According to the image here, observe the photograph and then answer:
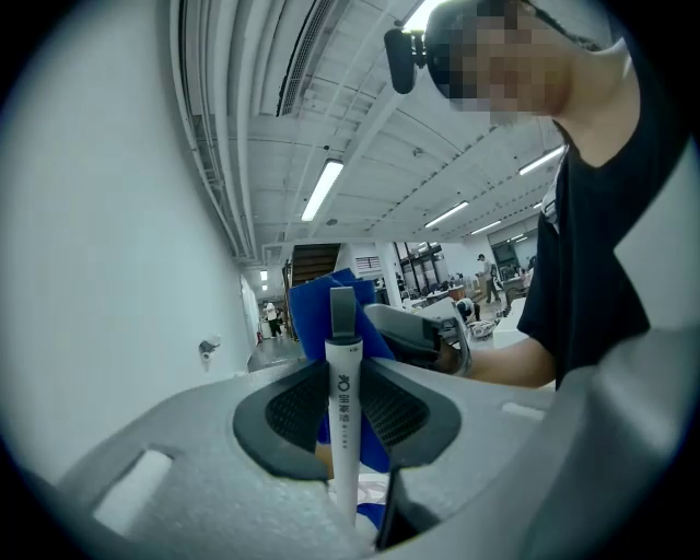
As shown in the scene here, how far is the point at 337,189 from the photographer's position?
2.222 m

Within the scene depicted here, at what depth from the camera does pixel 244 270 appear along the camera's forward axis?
3.967m

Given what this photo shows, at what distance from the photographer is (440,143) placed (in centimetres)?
173.2

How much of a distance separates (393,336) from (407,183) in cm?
320.6

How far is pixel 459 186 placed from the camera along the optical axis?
279.2cm

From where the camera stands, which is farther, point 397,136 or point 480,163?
point 480,163

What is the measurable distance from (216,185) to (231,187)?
20.8 centimetres

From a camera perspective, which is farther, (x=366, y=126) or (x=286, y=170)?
(x=286, y=170)

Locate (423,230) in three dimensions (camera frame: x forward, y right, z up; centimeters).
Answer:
(454.4, 231.0, 140.0)

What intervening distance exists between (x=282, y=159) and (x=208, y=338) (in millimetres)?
2023

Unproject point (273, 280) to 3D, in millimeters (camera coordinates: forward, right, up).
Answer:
(4490, -2038, -90)

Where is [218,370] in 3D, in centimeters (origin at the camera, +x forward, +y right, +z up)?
(125.7, -124.6, -91.0)

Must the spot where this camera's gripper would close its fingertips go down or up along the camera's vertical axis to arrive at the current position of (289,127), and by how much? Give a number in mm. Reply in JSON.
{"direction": "up", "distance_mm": 1541}

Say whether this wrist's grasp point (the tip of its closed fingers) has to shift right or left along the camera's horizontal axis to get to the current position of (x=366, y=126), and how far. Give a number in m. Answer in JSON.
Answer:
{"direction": "right", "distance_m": 0.206}

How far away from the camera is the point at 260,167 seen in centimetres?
165.1

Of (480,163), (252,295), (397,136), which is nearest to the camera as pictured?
(397,136)

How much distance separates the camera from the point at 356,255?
4.388 meters

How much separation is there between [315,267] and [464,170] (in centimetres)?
395.1

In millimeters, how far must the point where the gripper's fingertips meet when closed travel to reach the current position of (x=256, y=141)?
2086

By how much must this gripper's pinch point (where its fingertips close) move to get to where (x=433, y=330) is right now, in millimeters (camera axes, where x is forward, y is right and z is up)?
(32, 75, 3)

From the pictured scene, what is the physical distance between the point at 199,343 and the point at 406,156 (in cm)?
318.3

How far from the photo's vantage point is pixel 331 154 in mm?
1757

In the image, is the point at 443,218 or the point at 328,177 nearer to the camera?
the point at 328,177

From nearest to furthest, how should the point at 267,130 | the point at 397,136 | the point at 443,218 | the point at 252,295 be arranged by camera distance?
the point at 267,130 → the point at 397,136 → the point at 443,218 → the point at 252,295

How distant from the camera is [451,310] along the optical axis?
0.171 metres

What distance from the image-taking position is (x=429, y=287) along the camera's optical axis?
4969 mm

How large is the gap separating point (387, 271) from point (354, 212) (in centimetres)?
172.9
